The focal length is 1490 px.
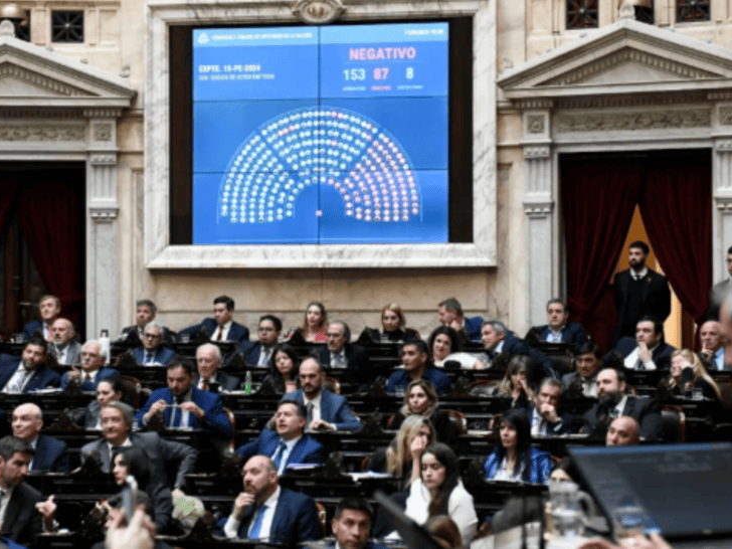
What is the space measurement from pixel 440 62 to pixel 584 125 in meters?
1.61

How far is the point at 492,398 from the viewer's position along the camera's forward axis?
10.7 metres

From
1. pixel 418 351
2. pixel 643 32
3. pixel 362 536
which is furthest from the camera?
pixel 643 32

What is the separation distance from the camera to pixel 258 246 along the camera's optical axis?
1562cm

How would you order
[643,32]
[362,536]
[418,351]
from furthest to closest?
[643,32] > [418,351] > [362,536]

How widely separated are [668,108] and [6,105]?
22.5 ft

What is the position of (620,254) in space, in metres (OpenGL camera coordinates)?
(2.77, 0.21, -16.23)

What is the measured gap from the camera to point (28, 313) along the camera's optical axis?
16.4m

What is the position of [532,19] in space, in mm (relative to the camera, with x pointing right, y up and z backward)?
(1711, 2621, -15353)

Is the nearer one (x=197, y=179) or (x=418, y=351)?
(x=418, y=351)

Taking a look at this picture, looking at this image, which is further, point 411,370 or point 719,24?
point 719,24

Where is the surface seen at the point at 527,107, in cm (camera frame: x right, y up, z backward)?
(165, 171, -1523)

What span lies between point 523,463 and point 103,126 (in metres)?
8.39

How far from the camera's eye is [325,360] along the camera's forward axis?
41.7ft

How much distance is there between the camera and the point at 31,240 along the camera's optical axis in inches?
642

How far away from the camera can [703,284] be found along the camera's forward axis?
49.4 feet

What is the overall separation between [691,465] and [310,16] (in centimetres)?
1319

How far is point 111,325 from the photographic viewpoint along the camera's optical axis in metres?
15.8

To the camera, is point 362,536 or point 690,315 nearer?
point 362,536

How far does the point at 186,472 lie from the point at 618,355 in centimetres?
403

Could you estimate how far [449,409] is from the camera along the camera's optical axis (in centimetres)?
1070

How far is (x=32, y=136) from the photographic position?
52.4 ft

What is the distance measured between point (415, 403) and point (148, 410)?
2.05 metres
